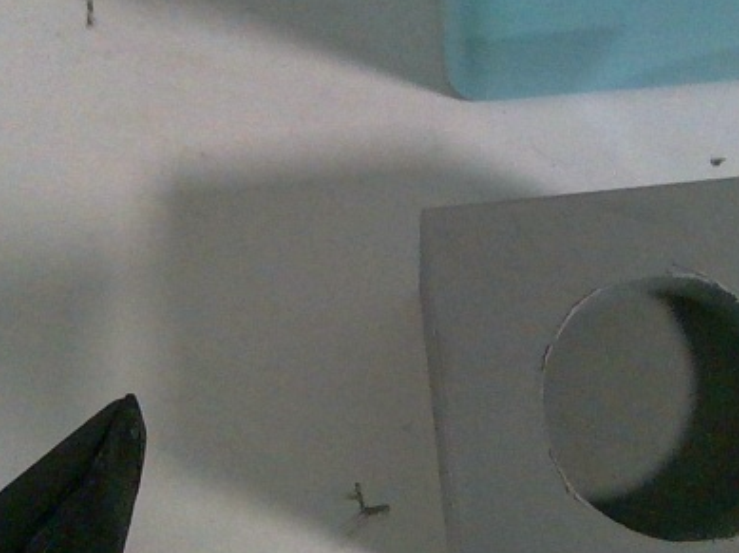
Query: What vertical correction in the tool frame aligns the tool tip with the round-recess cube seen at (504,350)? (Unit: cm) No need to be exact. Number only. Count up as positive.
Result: -2
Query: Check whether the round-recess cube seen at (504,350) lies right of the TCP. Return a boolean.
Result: True
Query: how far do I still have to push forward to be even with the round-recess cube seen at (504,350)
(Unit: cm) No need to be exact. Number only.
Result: 4
